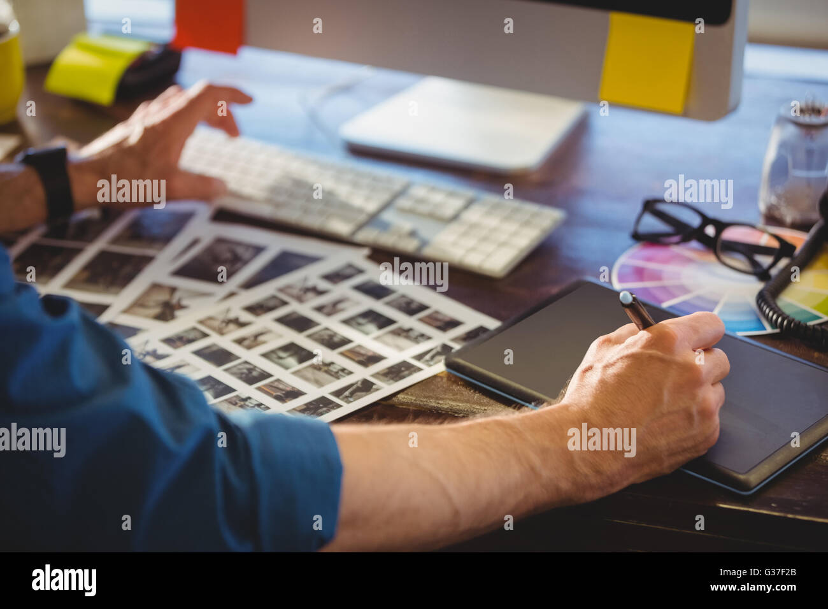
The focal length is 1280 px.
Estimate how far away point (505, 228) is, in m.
1.069
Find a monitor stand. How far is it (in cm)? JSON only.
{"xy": [465, 126], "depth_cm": 123.2}
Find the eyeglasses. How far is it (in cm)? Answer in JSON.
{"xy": [713, 237], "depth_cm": 105.0}
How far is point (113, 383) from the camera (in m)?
0.758
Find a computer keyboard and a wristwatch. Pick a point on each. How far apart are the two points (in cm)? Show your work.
Computer keyboard: pixel (372, 203), depth ≈ 110.5 cm
Wristwatch: pixel (52, 179), depth ≈ 111.3 cm
Difference in the image plane ≈ 27.8 cm
Depth difference = 111.3 − 110.5 = 0.8 cm
Total distance = √(difference in the image plane² + depth difference²) = √(27.8² + 0.8²) = 27.8 cm
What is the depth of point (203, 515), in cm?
76.2
